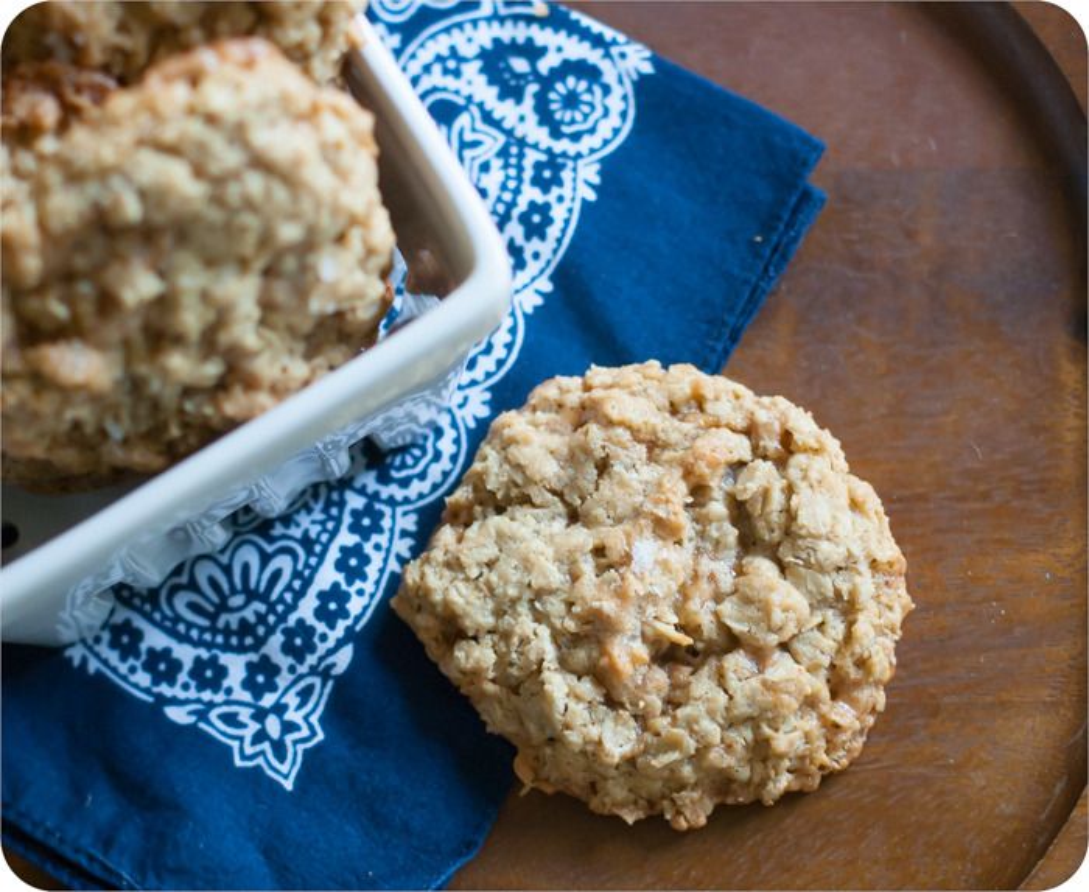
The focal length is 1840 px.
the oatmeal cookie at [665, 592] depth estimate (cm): 29.7
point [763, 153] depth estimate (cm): 33.5
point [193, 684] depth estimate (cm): 31.5
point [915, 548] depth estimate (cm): 32.6
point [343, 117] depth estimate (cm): 23.5
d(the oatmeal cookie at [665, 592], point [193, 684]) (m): 0.084
